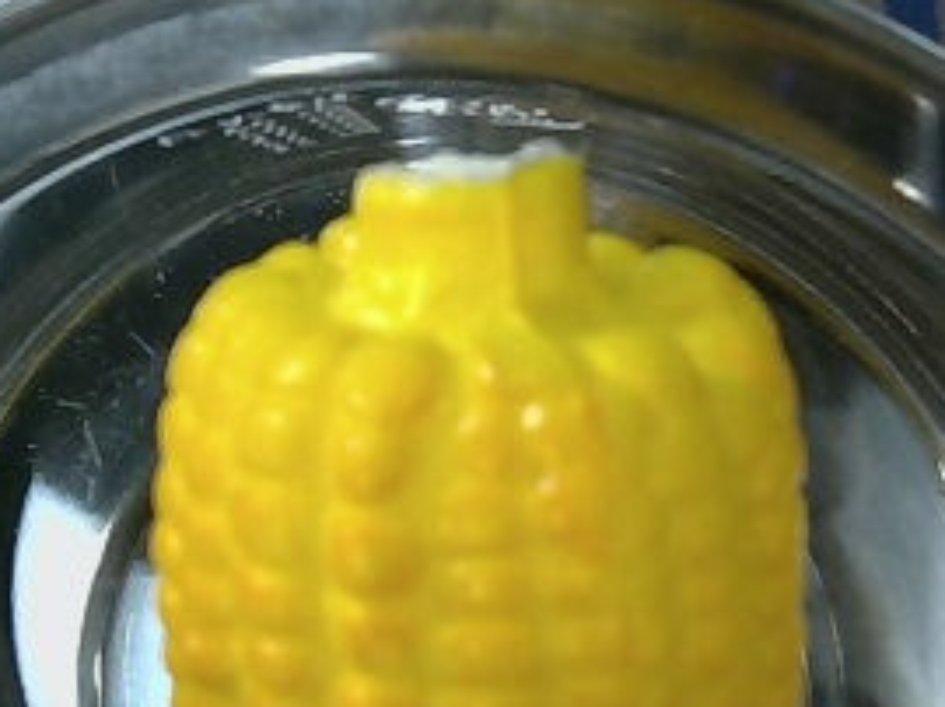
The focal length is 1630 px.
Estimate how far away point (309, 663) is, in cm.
12.6
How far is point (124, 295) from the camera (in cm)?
26.4
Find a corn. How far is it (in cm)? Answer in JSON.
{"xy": [481, 516], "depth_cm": 12.0}
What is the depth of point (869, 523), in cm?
26.8
